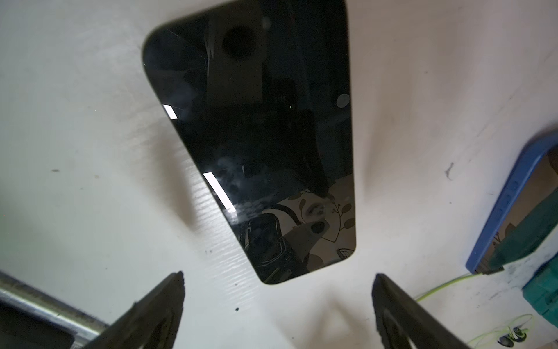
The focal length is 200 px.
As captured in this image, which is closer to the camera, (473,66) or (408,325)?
(408,325)

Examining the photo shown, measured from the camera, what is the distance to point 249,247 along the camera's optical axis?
0.407 ft

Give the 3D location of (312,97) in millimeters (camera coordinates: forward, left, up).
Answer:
(86, -15, 31)

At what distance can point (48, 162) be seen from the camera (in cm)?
8.0

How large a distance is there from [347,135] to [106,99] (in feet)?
0.339

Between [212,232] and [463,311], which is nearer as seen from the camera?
[212,232]

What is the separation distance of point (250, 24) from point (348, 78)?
1.77 inches

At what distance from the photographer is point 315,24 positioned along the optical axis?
0.072m

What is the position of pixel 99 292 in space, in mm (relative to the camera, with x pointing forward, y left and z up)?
(120, 110, -69)

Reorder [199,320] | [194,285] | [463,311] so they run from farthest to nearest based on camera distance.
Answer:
[463,311] > [199,320] > [194,285]

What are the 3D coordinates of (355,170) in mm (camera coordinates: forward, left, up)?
(112, -45, 2)

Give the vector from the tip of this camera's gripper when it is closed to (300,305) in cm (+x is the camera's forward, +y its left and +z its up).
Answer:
(7.9, -2.0, -6.0)

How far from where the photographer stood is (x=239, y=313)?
161 mm

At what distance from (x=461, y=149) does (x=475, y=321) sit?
35.2 cm

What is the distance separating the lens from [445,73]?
0.310ft

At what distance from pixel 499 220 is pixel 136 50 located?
255mm

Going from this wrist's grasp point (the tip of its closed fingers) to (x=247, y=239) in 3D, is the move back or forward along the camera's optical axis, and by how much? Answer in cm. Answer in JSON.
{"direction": "forward", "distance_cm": 2.5}

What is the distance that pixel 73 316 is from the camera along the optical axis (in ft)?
0.404

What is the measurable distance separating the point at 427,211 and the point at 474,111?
6.8 centimetres

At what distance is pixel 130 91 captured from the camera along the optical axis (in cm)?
7.4

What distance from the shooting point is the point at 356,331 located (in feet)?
0.751

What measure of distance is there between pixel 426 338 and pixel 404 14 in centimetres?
11.0

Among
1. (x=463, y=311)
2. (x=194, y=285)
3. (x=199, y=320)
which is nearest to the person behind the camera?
(x=194, y=285)

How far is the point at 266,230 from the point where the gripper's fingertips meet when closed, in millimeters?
31

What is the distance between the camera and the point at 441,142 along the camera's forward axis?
11.5 cm

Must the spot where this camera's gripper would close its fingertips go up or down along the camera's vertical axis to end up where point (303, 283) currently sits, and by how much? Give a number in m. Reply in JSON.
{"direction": "down", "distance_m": 0.033}

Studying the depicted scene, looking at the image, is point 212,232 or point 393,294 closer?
point 393,294
